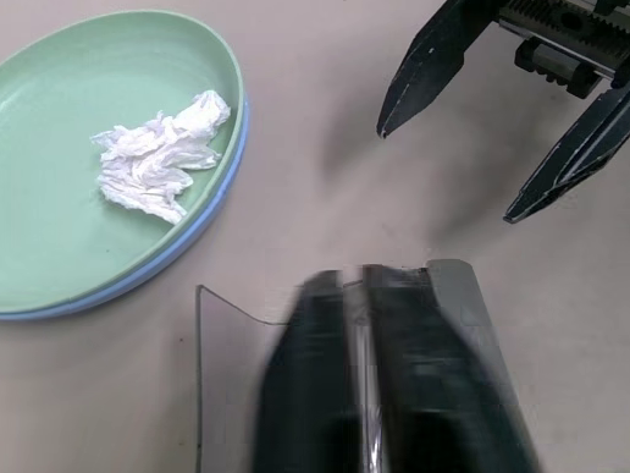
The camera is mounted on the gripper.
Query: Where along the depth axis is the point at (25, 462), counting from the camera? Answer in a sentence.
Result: The camera sees the point at (25, 462) at a depth of 20.1 centimeters.
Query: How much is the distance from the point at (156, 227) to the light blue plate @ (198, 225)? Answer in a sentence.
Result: The distance separating the point at (156, 227) and the light blue plate @ (198, 225) is roughly 3.0 centimeters.
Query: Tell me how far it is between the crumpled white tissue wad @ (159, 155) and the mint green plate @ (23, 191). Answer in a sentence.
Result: Measured point to point, the crumpled white tissue wad @ (159, 155) and the mint green plate @ (23, 191) are 9.7 centimeters apart.
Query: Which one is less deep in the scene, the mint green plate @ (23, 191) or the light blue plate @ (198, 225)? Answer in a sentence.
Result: Between the light blue plate @ (198, 225) and the mint green plate @ (23, 191), the nearer to the camera turns out to be the light blue plate.
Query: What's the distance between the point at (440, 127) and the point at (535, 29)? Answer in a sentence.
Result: A straight line from the point at (440, 127) to the point at (535, 29) would be 6.3 centimeters long.
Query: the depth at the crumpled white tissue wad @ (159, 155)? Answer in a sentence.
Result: Along the camera's viewing axis, the crumpled white tissue wad @ (159, 155) is 22.8 centimeters out.
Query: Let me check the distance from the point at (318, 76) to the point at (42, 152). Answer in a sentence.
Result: The vector from the point at (318, 76) to the point at (42, 152) has a length of 16.7 centimeters.
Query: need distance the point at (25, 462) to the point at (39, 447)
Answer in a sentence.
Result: The straight-line distance between the point at (25, 462) and the point at (39, 447) is 0.8 centimeters.
